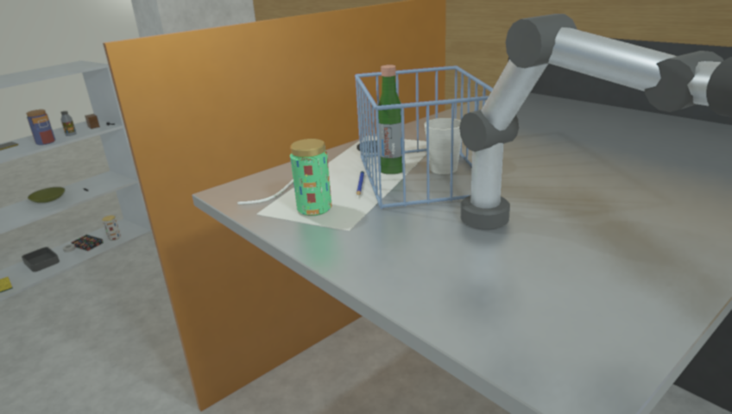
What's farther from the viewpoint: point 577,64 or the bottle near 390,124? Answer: the bottle near 390,124
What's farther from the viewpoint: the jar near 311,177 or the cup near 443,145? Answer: the cup
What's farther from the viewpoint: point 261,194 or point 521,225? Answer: point 261,194
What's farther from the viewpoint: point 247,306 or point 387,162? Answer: point 247,306
